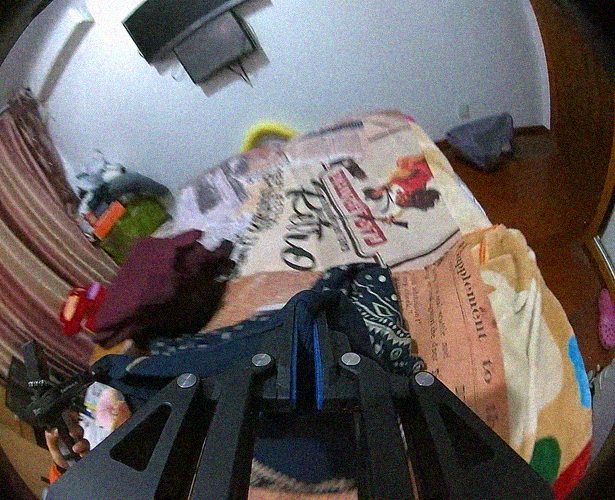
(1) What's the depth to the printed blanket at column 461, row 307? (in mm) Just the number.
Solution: 202
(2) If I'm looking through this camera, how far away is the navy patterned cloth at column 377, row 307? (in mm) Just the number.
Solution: 238
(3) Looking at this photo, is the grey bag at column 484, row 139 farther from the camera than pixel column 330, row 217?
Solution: yes
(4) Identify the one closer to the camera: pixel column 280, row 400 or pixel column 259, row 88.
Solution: pixel column 280, row 400
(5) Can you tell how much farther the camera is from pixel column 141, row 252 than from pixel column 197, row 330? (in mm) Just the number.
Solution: 83
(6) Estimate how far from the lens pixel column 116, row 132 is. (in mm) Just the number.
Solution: 1135
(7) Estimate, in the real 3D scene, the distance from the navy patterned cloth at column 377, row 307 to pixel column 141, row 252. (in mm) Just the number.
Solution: 487
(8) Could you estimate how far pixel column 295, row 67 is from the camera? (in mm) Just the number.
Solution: 949
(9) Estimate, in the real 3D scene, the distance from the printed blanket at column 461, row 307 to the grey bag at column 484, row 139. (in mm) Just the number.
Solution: 1207
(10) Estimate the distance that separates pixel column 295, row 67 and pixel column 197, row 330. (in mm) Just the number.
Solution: 1253
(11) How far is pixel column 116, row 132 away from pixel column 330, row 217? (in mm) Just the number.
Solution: 1729
